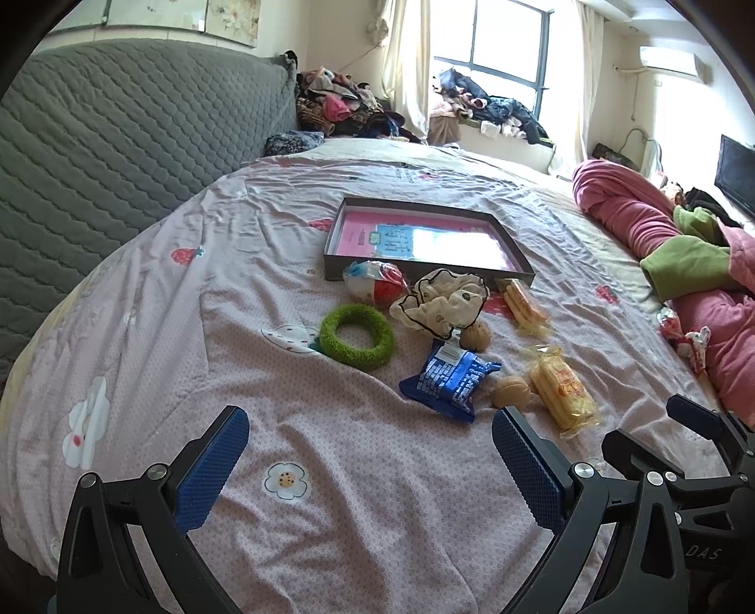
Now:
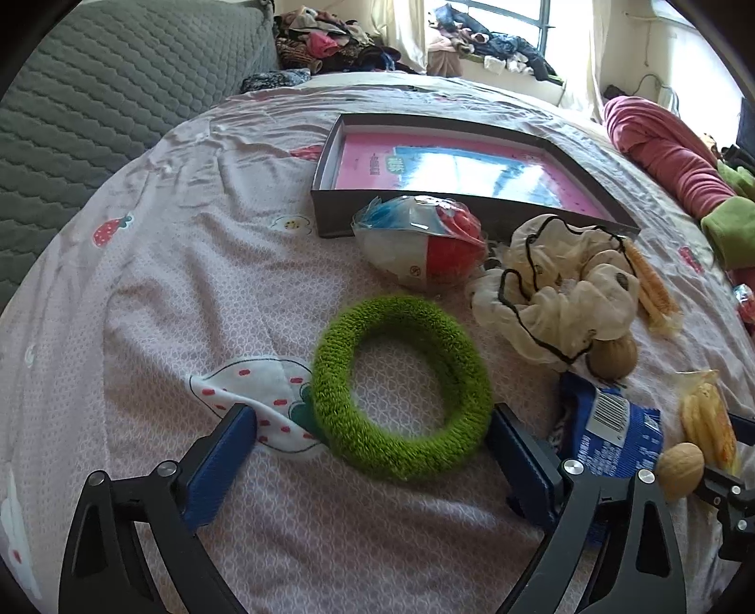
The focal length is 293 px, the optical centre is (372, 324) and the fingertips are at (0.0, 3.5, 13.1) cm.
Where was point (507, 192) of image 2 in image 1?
[448, 256]
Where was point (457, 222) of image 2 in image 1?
[389, 274]
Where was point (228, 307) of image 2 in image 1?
[281, 306]
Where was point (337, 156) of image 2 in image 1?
[339, 230]
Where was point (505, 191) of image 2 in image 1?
[446, 255]
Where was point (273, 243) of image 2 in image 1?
[301, 280]
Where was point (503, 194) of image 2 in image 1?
[442, 258]
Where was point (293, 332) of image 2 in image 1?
[312, 318]
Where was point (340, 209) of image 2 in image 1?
[338, 266]
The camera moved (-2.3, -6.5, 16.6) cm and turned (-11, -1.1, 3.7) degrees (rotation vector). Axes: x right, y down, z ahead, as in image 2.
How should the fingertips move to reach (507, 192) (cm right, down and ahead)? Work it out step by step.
In image 1: (448, 256)
Lens distortion: too large to triangulate
Depth ≈ 24.2 cm
Right of the camera ≈ 13.1 cm
Down from the camera ≈ -12.8 cm
From the fingertips = (right, down, depth) - fingertips = (13.1, -12.8, 24.2) - (0.0, 3.5, 13.1) = (13.1, -16.3, 11.1) cm
Would the fingertips close on that exact spot? no
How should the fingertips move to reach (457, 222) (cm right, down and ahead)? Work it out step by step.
In image 1: (389, 274)
Lens distortion: too large to triangulate
Depth ≈ 13.7 cm
Right of the camera ≈ 4.3 cm
Down from the camera ≈ -5.1 cm
From the fingertips = (right, down, depth) - fingertips = (4.3, -5.1, 13.7) - (0.0, 3.5, 13.1) = (4.3, -8.6, 0.6) cm
Would the fingertips close on that exact spot? no
